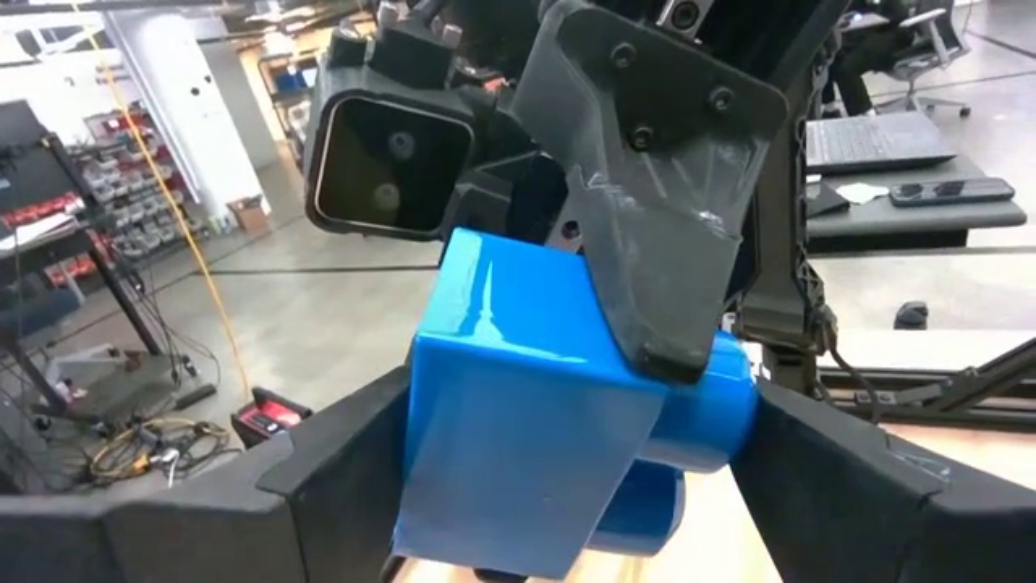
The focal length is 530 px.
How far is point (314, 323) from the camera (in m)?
3.315
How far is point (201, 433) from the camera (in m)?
2.418
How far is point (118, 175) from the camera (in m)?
4.865
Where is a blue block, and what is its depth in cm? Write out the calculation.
Location: (538, 418)
Edge pixels: (412, 389), (741, 443)
Apparent size = sqrt((741 - 412)^2 + (443 - 389)^2) = 333 px
Physical size: about 5.7 cm
Depth = focal length * physical size / apparent size = 530 * 5.7 / 333 = 9.1 cm
